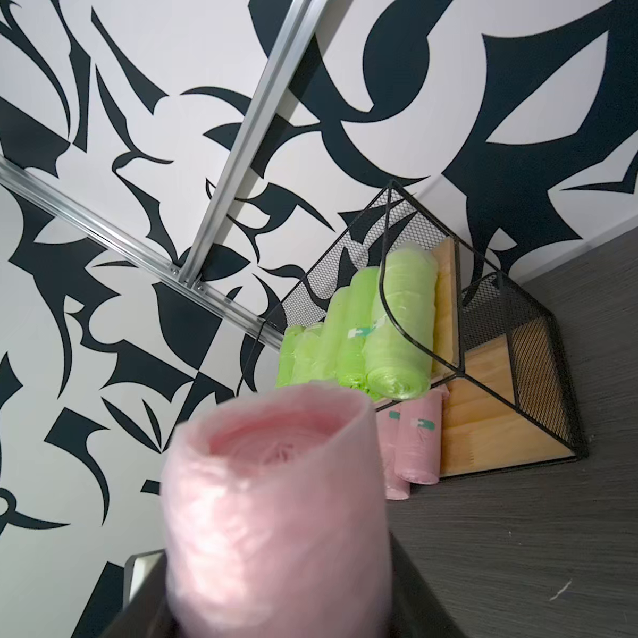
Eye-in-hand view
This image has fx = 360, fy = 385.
With sorted(objs, key=lambda o: o.x), would the pink roll seen at <419, 437> appear after or before a detection at the image's centre column?
(A) before (B) after
B
Would the pink roll seen at <419, 437> lead if the green-labelled roll seen at <398, 366> and the pink roll seen at <419, 437> got reeled in toward the camera together?
(A) yes (B) no
B
If the green-labelled roll seen at <398, 366> gets picked up only if it is not farther from the camera than the pink roll seen at <419, 437>, does the green-labelled roll seen at <398, 366> get picked up?
(A) no (B) yes
B
